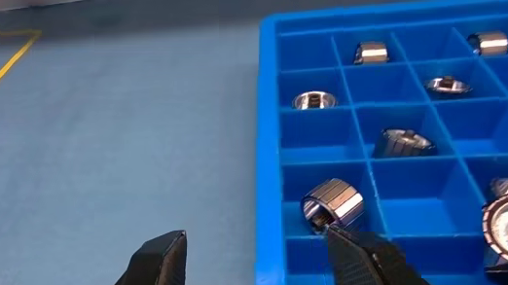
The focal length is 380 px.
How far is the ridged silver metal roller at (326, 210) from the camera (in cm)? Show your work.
True size ≈ 3.5 cm
Endpoints: (308, 221), (358, 192)
Apparent size = √((358 − 308)² + (221 − 192)²) = 58 px
Depth = focal length × true size / apparent size = 380 × 3.5 / 58 = 22.9 cm
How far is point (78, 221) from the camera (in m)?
0.300
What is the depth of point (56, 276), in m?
0.266
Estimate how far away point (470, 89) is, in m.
0.303
